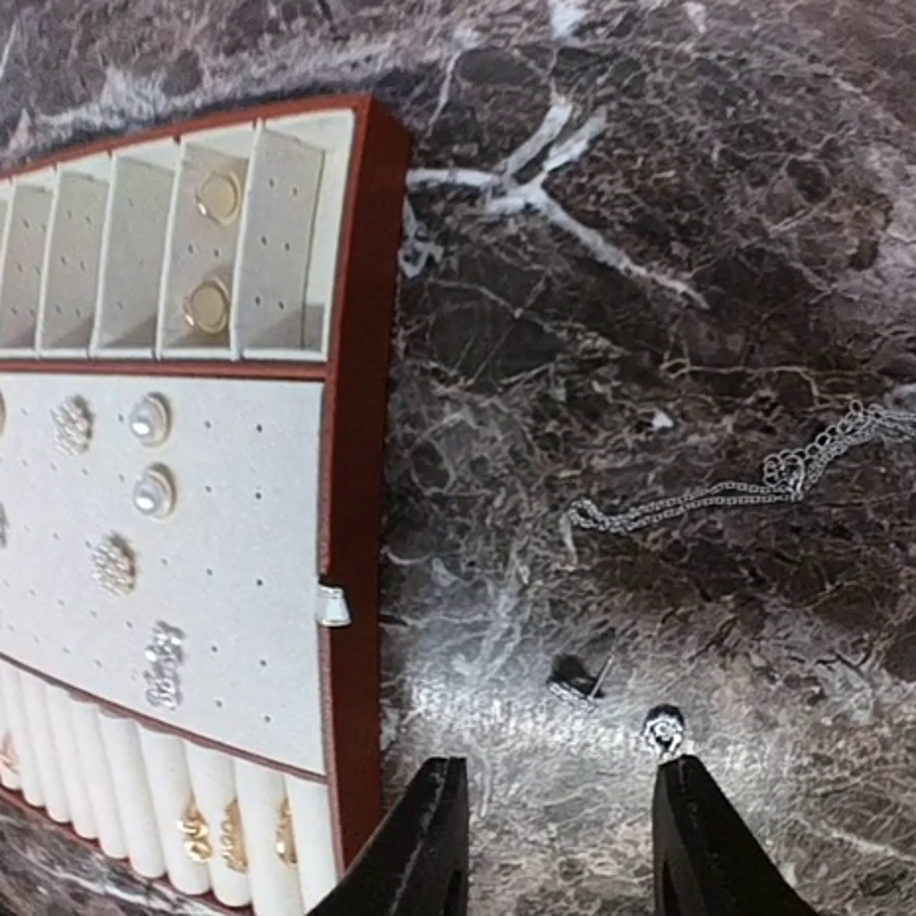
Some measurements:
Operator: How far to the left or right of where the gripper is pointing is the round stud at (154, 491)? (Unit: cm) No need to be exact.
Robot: left 9 centimeters
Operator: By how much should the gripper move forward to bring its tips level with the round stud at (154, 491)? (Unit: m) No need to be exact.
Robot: 0.05 meters
